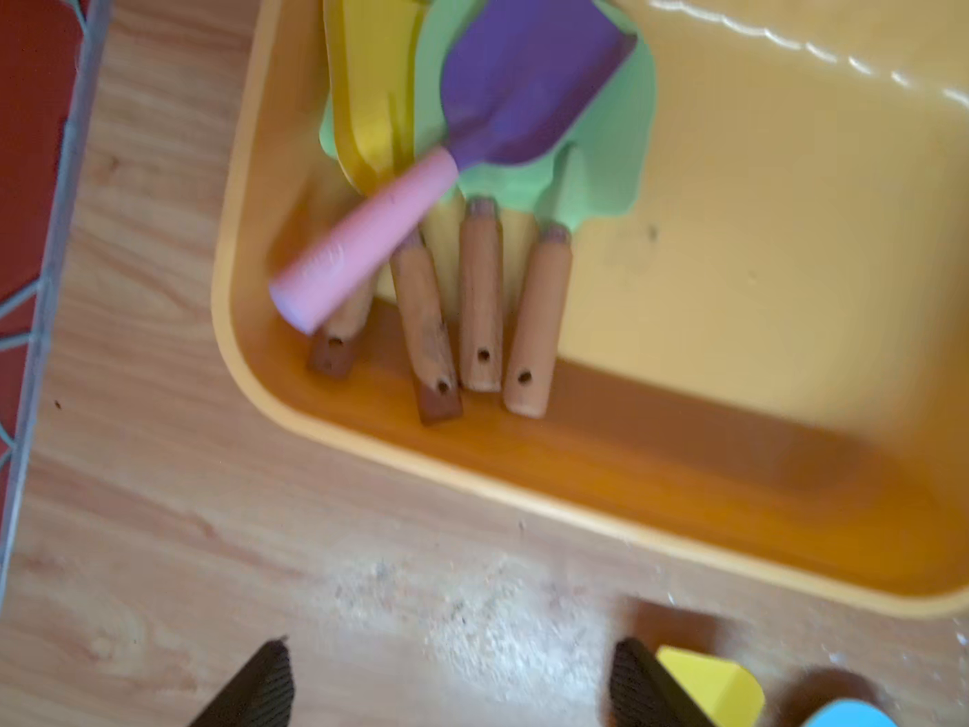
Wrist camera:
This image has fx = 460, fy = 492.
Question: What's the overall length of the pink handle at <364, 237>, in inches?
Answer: Approximately 4.1 in

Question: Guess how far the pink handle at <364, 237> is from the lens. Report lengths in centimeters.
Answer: Approximately 20.0 cm

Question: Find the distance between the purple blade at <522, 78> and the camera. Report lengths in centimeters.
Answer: Approximately 22.0 cm

